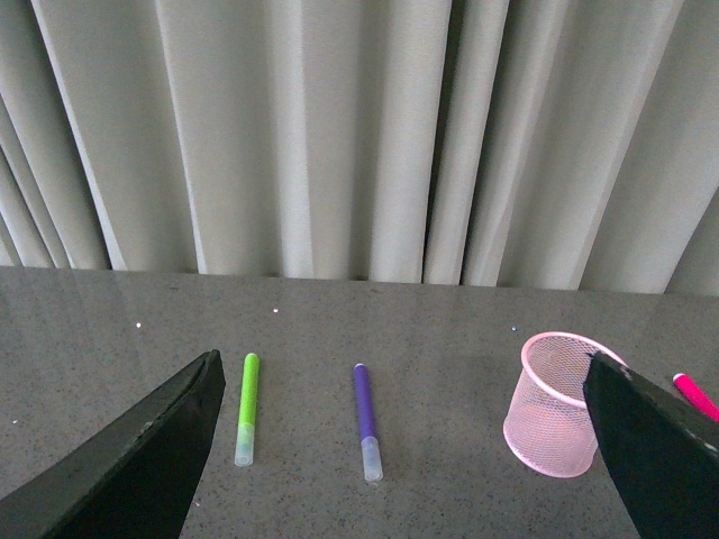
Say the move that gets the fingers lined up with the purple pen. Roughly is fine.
0.00 m left, then 0.26 m down.
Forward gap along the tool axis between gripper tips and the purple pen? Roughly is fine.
0.23 m.
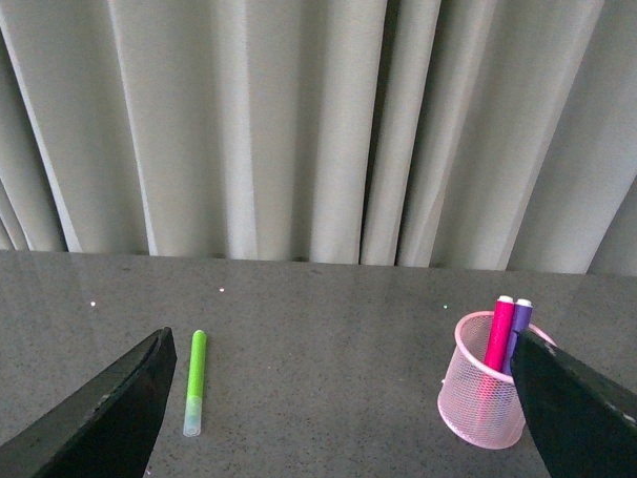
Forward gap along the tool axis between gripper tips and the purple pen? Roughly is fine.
0.21 m.
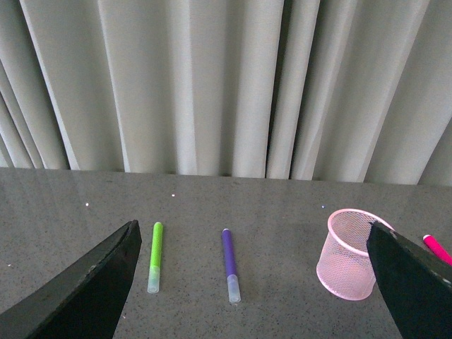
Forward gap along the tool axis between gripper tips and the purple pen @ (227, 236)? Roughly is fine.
0.28 m.
